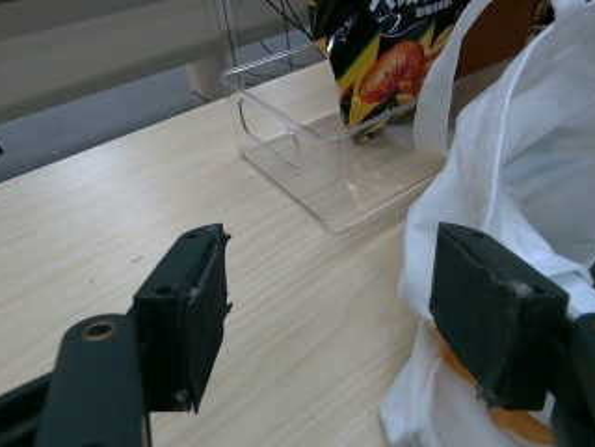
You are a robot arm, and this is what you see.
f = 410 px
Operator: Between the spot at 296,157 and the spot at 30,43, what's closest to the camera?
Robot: The spot at 296,157
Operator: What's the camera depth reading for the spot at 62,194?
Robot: About 36.4 centimetres
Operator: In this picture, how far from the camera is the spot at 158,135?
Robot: About 43.1 centimetres
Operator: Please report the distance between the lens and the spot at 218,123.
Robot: About 43.8 centimetres
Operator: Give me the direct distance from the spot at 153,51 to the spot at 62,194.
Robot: About 123.1 centimetres
